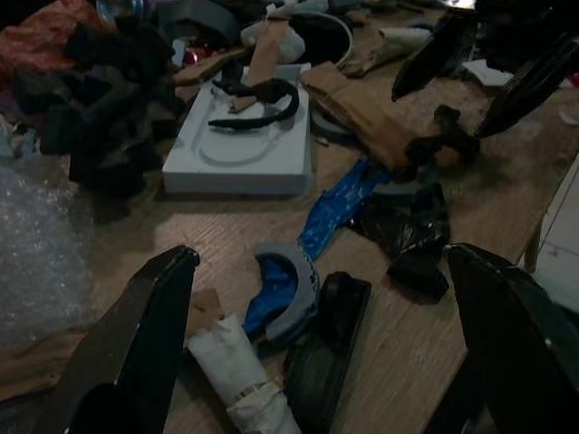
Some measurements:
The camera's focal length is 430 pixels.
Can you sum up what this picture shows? A dim view of a cluttered wooden surface strewn with odds and ends such as bubble wrap, crumpled plastic, brown paper and a flat white box, with dark gripper fingers at the edges.
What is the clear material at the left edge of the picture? It looks like a sheet of bubble wrap.
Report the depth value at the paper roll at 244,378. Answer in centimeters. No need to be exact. 19
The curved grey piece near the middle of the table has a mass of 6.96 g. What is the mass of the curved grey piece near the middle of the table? 6.96 g
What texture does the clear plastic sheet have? Bumpy, with small bubbles
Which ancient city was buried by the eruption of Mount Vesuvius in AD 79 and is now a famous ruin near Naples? Pompeii
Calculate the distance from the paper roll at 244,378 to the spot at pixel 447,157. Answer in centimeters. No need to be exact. 23
